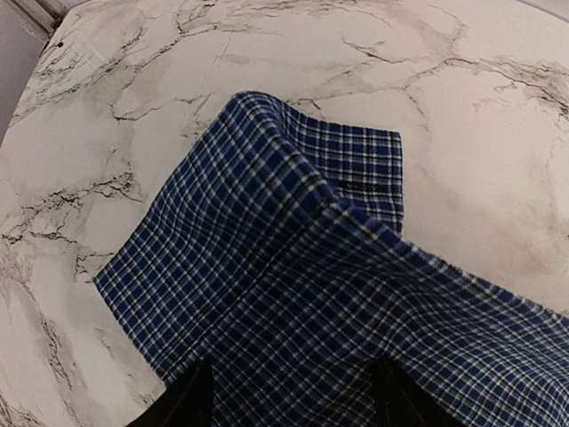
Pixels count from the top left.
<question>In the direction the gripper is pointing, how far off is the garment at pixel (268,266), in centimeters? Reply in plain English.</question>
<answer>Projected onto the approach axis, the distance from the fingertips to the garment at pixel (268,266) comes to 1.4 centimeters.</answer>
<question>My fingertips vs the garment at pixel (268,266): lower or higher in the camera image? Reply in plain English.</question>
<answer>In the camera image, the fingertips appear lower than the garment at pixel (268,266).</answer>
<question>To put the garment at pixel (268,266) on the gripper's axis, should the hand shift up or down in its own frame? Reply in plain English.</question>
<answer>In the end effector's frame, pointing straight at the garment at pixel (268,266) requires the gripper to move up.</answer>
